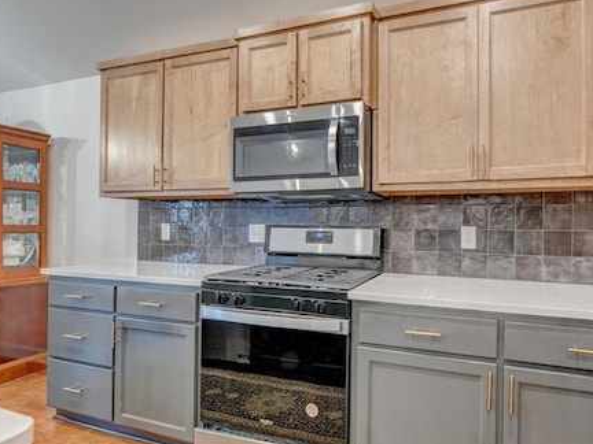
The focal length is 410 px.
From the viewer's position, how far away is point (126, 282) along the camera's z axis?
92.2 inches

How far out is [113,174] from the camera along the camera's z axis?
2.84 metres

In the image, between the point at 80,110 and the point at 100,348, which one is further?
the point at 80,110

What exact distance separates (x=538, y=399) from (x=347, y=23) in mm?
1834

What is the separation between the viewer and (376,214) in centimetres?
233

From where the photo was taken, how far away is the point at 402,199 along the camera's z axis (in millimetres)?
2261

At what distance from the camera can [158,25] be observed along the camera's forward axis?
9.38ft

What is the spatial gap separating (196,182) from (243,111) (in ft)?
1.71

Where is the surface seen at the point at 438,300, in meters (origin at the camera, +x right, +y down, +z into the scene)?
(0.55, 0.31, 1.54)

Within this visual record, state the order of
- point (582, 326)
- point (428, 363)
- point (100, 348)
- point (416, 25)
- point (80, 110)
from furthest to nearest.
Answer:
point (80, 110), point (100, 348), point (416, 25), point (428, 363), point (582, 326)

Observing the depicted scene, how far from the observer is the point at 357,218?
238cm

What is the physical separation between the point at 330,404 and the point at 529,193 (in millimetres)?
1396

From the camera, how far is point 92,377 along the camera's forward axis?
97.0 inches

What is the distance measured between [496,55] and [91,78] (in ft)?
10.3

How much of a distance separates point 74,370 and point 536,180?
2.63m

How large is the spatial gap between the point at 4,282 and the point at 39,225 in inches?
21.2

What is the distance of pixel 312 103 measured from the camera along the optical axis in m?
2.11

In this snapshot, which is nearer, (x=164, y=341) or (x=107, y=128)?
(x=164, y=341)

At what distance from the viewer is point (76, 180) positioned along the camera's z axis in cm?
366

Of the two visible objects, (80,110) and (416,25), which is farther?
(80,110)

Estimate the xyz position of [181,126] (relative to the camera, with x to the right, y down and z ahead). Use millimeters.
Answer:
(-662, -569, 2577)

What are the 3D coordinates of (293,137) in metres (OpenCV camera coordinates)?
(-0.01, -0.44, 2.16)

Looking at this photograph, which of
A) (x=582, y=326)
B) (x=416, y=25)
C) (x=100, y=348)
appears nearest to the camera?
(x=582, y=326)
